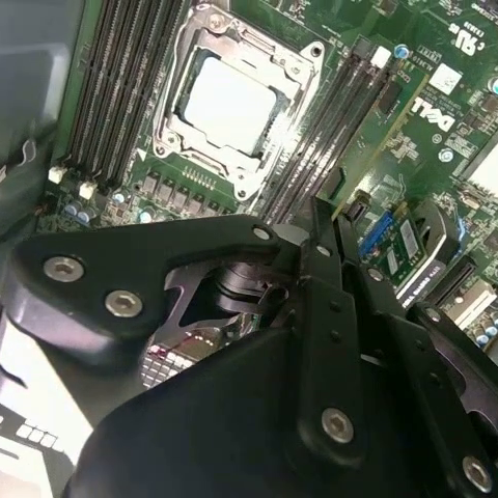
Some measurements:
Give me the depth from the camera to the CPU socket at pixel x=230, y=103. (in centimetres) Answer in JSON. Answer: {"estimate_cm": 22.6}
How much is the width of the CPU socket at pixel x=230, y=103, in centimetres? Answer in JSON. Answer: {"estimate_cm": 7.7}
